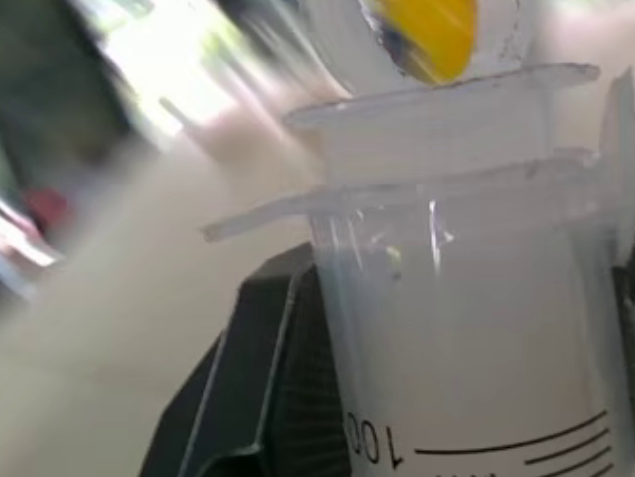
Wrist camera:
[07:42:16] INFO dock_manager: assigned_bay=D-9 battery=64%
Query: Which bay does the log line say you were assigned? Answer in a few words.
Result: Bay D-9
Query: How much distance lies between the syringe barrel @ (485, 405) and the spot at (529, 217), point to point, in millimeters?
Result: 21
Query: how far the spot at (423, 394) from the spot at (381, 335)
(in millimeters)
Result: 8
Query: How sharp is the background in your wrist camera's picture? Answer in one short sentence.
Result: The background is badly blurred.
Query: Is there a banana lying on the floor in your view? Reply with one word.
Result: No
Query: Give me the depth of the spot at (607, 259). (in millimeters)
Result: 80
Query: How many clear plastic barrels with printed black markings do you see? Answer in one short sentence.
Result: There is one marked barrel.
